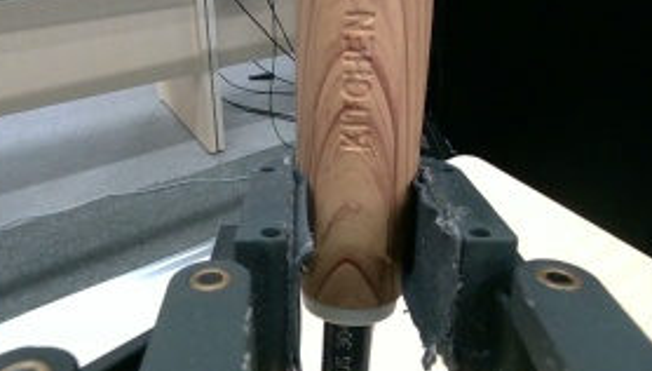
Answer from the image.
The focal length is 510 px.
[request] Where along the depth axis is the surface at (127, 233), counting from the camera (metres)?
[reply] 1.55
[request] The surface at (31, 289) vs the surface at (259, 31), which is nearer the lens?
[reply] surface at (31, 289)
[request] What's the depth to the surface at (216, 97) (metres)?
[reply] 1.83
[request] How much distance separates the camera from the surface at (362, 130) (metres)?
[reply] 0.09
[request] Give me the depth of the surface at (613, 153). (Unit: metres)
[reply] 1.07
[request] Need depth of the surface at (83, 62) from the camera. (Unit: metres)
[reply] 1.47
[request] Please estimate how far the surface at (362, 130) lies from the surface at (31, 289). (Unit: metres)
[reply] 1.51
[request] Any idea how far the surface at (613, 153) is from the surface at (127, 233) (metres)?
[reply] 1.31
